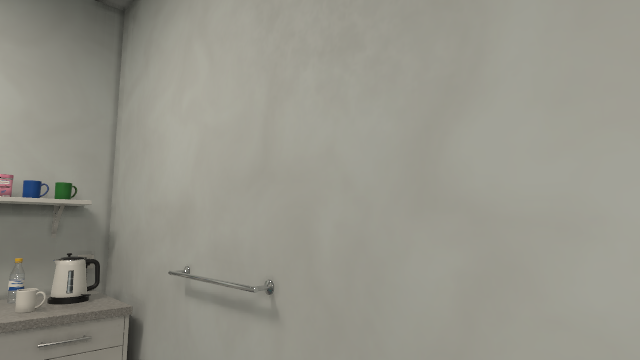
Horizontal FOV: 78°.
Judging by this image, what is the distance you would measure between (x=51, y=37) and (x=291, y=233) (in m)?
2.097

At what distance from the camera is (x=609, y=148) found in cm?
65.2

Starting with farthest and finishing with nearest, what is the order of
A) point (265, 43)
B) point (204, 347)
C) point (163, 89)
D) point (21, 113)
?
point (21, 113), point (163, 89), point (204, 347), point (265, 43)

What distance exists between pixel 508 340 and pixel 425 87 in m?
0.552

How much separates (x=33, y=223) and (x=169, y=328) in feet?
3.596

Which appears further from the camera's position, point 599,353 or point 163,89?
point 163,89

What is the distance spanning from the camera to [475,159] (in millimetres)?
814

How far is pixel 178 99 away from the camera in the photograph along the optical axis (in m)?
1.886

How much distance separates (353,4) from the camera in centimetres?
110.4

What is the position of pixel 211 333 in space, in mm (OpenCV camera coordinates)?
(-408, 577, 1492)

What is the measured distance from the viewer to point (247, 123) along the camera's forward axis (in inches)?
56.64

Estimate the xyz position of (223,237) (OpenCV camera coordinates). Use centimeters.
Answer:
(-36.2, 21.6, 148.9)

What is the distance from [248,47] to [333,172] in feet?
2.216

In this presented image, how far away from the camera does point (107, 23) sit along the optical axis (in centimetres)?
253.6

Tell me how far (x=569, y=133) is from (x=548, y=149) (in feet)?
0.138

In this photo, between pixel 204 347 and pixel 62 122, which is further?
pixel 62 122

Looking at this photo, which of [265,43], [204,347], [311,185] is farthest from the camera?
[204,347]

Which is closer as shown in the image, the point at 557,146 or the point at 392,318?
the point at 557,146

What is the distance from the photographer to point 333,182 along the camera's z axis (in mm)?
1100

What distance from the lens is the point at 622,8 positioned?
656 millimetres

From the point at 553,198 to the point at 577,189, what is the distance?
0.131ft

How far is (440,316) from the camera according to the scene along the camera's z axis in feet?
2.754

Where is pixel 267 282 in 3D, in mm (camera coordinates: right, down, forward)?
(-167, 325, 1258)
